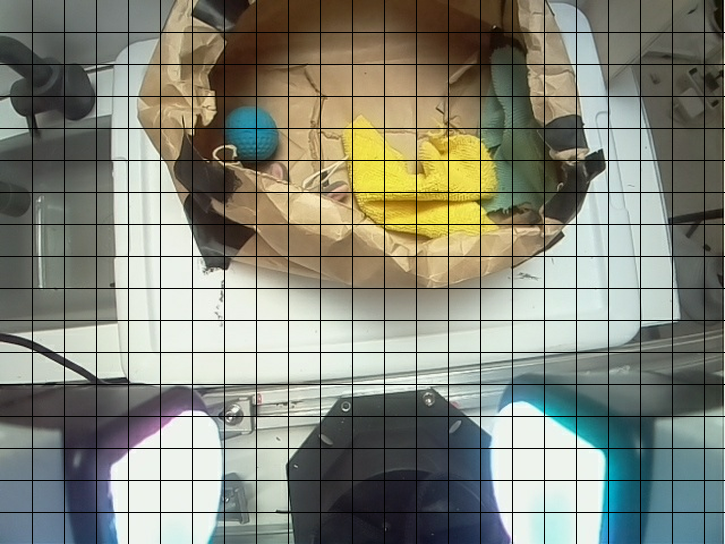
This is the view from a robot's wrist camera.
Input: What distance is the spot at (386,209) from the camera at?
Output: roughly 25.6 cm
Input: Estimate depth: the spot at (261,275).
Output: roughly 27.2 cm
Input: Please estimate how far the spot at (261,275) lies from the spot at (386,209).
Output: roughly 10.2 cm
